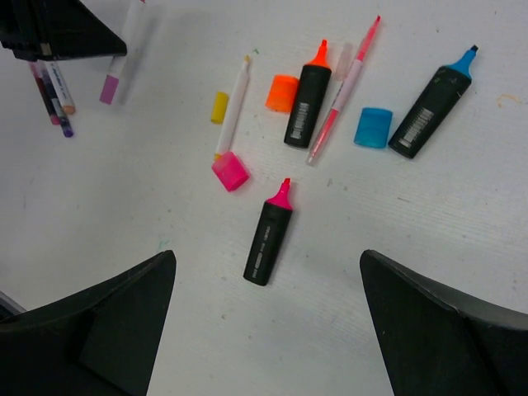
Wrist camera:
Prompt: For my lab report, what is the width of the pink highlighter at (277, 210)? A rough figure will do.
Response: Around 26 millimeters

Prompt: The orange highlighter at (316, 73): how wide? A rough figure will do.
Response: Around 24 millimeters

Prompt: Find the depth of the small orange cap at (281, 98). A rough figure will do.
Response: Around 302 millimeters

